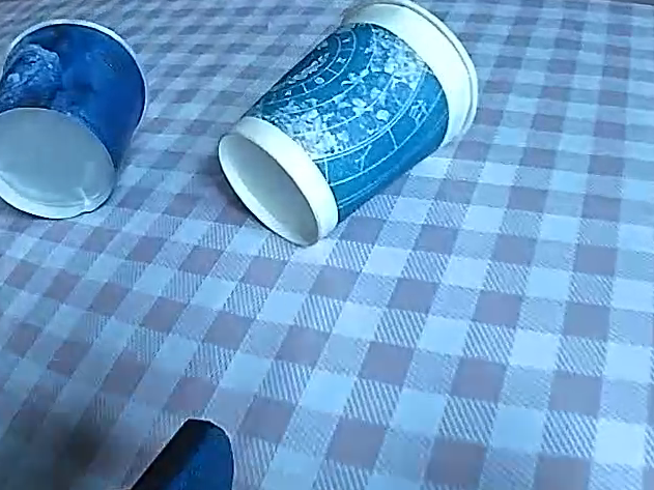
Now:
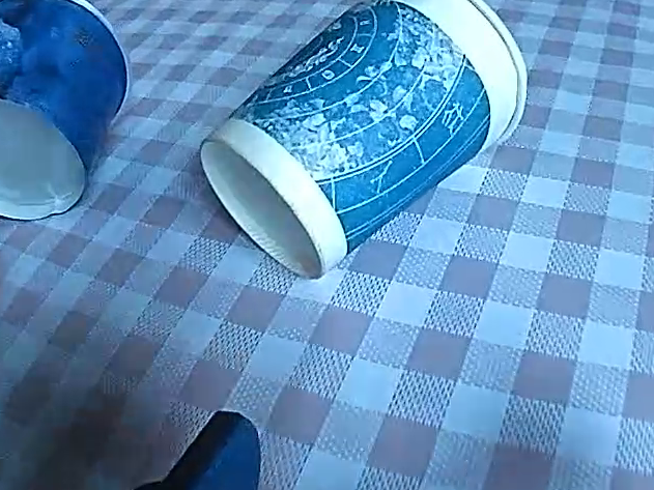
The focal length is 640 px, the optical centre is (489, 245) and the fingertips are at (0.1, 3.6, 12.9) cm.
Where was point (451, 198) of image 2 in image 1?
[421, 183]
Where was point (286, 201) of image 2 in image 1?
[290, 175]
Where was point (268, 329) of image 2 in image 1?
[276, 287]
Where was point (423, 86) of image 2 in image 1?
[393, 87]
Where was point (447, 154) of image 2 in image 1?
[415, 142]
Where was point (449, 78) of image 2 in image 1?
[414, 80]
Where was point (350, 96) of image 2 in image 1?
[337, 96]
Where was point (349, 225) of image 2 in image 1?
[339, 195]
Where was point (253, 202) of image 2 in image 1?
[261, 184]
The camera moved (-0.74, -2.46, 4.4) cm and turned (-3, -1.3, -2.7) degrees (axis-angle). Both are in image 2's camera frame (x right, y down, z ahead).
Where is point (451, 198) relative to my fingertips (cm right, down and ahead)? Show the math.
Same point in image 1: (421, 183)
Lens distortion: small
Without the rotation = (421, 183) rotated by (3, 1.3, 2.7) degrees = (439, 146)
Disparity in y = 146 - 198 = -52 px
Pixels from centre = 146 - 245 = -99 px
Depth = (focal length · move down - pixels from centre · move ahead) / disparity = (640 · (-2.46) - (-99) · 4.4) / (-52) = (-1574.4 - (-435.6)) / (-52) = -1138.8 / (-52) = 21.9 cm
Right of the camera = (x - centre x) · depth / focal length = (451 - 489) · 21.9 / 640 = -1.3 cm
Down from the camera = (y - centre y) · depth / focal length = (198 - 245) · 21.9 / 640 = -1.6 cm
Offset = (right, down, depth) - fingertips = (-1.3, -1.6, 21.9) - (0.1, 3.6, 12.9) = (-1.4, -5.2, 9.0) cm
Is that point where the fingertips would close? no
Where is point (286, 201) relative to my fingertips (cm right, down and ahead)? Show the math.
Same point in image 1: (290, 175)
Lens distortion: small
Without the rotation = (290, 175) rotated by (3, 1.3, 2.7) degrees = (309, 132)
Disparity in y = 132 - 201 = -69 px
Pixels from centre = 132 - 245 = -113 px
Depth = (focal length · move down - pixels from centre · move ahead) / disparity = (640 · (-2.46) - (-113) · 4.4) / (-69) = (-1574.4 - (-497.2)) / (-69) = -1077.2 / (-69) = 15.6 cm
Right of the camera ≈ -5.1 cm
Down from the camera ≈ -1.1 cm
Offset = (right, down, depth) - fingertips = (-5.1, -1.1, 15.6) - (0.1, 3.6, 12.9) = (-5.2, -4.7, 2.7) cm
Is that point where the fingertips would close? no
